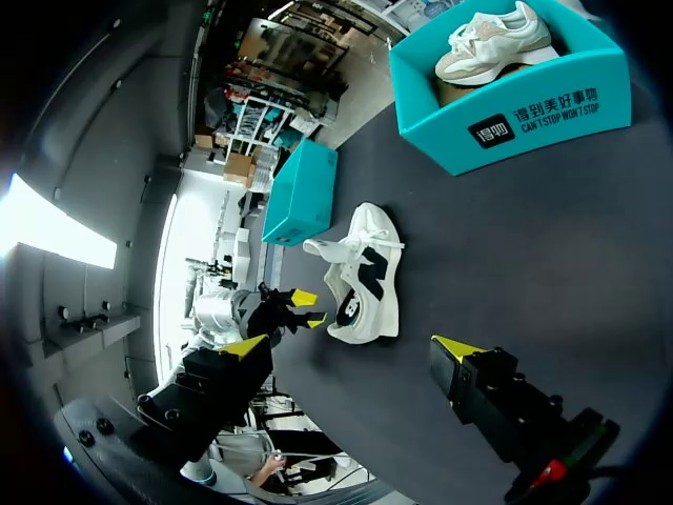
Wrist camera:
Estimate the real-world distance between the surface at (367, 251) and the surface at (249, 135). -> The actual distance between the surface at (367, 251) and the surface at (249, 135) is close to 413 centimeters.
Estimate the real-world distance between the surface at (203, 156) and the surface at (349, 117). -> The actual distance between the surface at (203, 156) and the surface at (349, 117) is close to 381 centimeters.
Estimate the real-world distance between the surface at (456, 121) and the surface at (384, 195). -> The actual distance between the surface at (456, 121) and the surface at (384, 195) is close to 29 centimeters.
